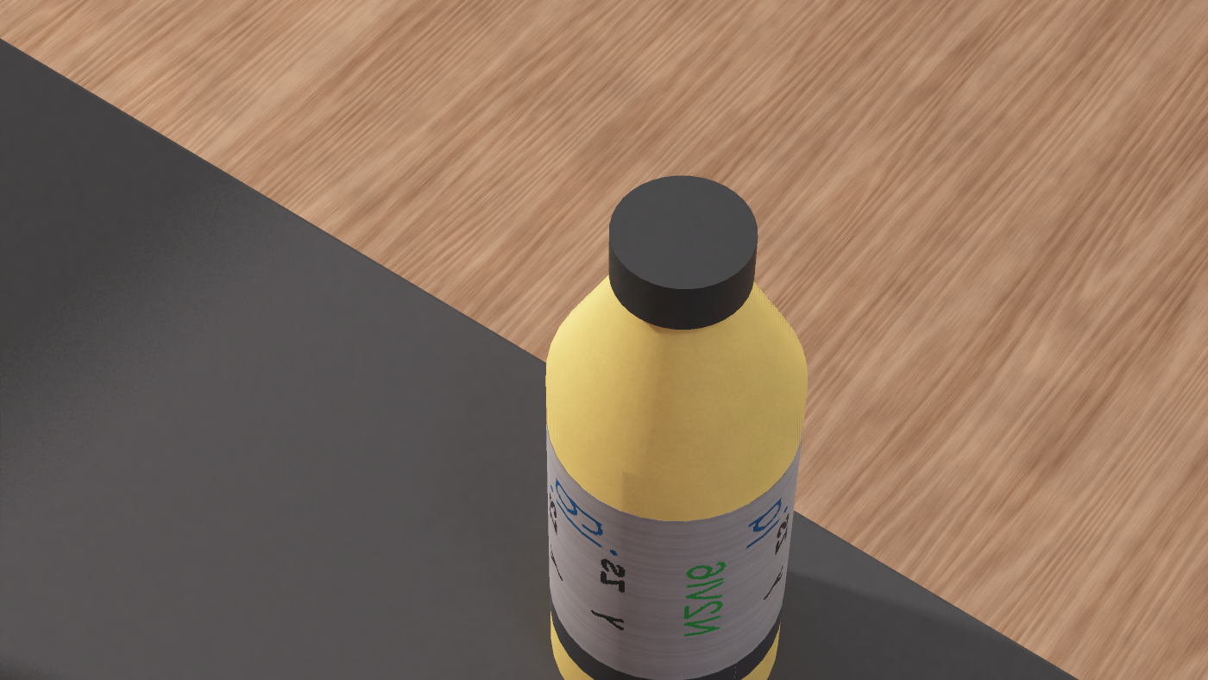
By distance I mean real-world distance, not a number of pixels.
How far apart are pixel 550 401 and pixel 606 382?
0.02 meters

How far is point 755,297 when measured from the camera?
20.92 inches

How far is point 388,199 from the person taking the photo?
1951 mm

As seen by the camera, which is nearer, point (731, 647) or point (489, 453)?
point (731, 647)

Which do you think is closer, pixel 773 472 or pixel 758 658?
pixel 773 472

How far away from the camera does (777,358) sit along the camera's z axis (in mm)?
536

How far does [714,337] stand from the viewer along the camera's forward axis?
0.52 meters

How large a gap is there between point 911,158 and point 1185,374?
0.911ft

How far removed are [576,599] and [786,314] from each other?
51.39 inches

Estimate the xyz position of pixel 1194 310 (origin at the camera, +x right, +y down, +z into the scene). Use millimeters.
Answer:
(437, -22, 1889)

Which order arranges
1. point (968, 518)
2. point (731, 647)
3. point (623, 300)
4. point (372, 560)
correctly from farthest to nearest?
point (968, 518), point (372, 560), point (731, 647), point (623, 300)

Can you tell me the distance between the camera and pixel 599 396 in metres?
0.53

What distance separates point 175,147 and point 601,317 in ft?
0.80

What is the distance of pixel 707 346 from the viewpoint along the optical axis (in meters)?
0.52

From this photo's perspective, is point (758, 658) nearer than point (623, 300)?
No

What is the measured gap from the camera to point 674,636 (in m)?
0.58

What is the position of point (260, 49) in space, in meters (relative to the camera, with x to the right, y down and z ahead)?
(-0.276, -0.233, 2.048)

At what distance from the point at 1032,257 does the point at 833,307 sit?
0.525 feet

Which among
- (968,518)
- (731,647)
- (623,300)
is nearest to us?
(623,300)

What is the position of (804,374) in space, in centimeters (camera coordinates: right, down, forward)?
(4.3, 0.7, 54.9)

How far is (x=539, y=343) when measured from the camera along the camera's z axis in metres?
1.87

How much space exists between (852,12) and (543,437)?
1.45m

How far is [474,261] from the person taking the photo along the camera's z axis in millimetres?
1914
